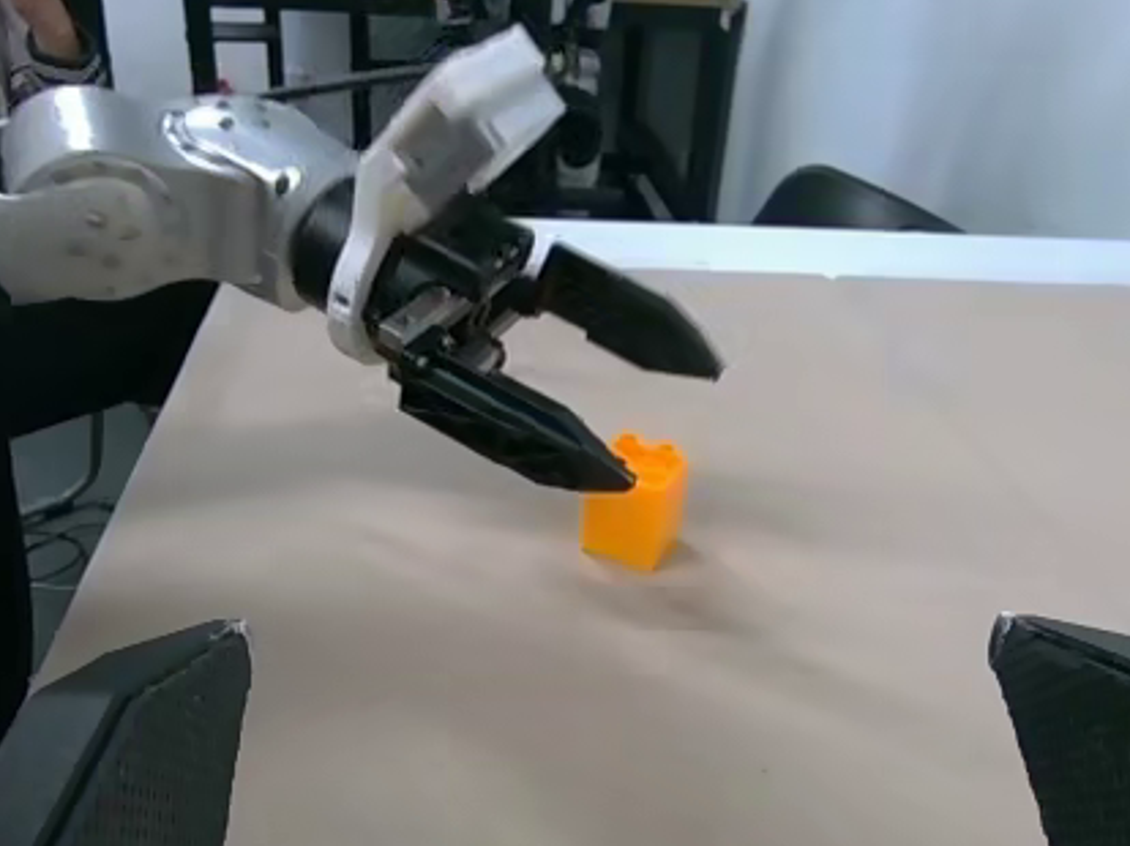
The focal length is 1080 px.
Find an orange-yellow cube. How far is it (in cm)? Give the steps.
Pixel: (629, 528)
Edges: (619, 561), (649, 442)
Size in the image = √((649 - 619)² + (561 - 442)²) = 123 px
Physical size ≈ 4.6 cm
Distance = focal length · physical size / size in the image = 1080 · 4.6 / 123 = 40.4 cm
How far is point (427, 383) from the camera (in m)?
0.33
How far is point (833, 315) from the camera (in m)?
0.65
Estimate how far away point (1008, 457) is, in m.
0.50
